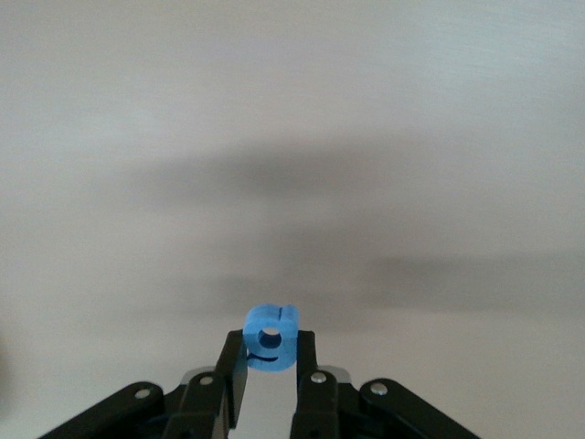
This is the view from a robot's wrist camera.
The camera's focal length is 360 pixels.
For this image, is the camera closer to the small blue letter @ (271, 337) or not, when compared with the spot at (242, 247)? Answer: Yes.
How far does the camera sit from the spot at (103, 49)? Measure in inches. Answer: About 8 in from the camera.
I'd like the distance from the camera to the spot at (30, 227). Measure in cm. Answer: Close to 25 cm.
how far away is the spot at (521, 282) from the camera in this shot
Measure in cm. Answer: The depth is 18 cm.
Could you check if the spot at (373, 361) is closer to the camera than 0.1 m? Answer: No.
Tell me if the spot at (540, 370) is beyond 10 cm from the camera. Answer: Yes.
